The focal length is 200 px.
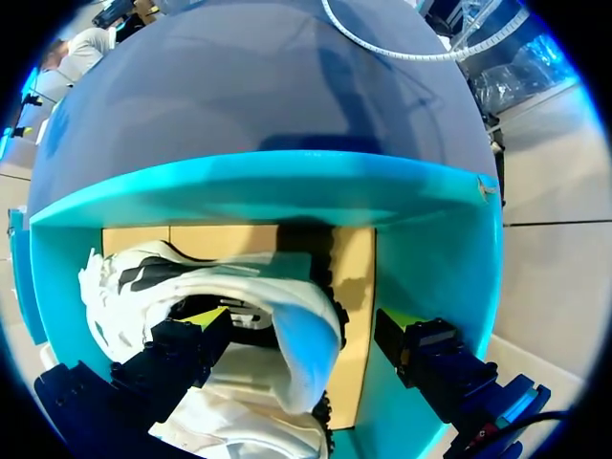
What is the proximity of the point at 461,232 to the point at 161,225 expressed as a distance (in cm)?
24.5

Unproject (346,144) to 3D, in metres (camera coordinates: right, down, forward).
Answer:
(0.044, -0.093, 0.193)

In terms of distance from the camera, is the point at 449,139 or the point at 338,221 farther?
the point at 449,139

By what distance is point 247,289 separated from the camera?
3.92 inches

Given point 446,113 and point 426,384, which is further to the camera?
point 446,113

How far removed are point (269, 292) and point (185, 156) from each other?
0.190 meters

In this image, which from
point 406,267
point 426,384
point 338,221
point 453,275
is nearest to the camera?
point 426,384

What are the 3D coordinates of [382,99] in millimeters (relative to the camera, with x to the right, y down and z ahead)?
(95, -165, 195)

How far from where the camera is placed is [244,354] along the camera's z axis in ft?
0.423

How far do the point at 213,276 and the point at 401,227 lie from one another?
0.129m

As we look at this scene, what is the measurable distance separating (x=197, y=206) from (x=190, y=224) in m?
0.093

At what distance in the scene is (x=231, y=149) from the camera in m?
0.191

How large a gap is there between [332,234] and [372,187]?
125mm

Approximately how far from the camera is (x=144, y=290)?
3.51 inches

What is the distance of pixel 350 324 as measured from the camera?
0.606 ft

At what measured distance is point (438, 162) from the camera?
19.5cm

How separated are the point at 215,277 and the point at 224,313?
0.066 feet

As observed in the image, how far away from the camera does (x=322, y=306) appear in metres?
0.106

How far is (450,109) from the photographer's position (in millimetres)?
197

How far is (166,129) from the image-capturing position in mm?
189

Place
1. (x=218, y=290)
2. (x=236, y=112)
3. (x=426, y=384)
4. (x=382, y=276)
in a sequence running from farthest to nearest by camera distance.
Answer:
(x=236, y=112) > (x=382, y=276) > (x=218, y=290) > (x=426, y=384)

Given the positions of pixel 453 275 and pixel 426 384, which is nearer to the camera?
pixel 426 384

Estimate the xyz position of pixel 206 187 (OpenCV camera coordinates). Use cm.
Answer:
(-3.2, -1.5, 6.0)
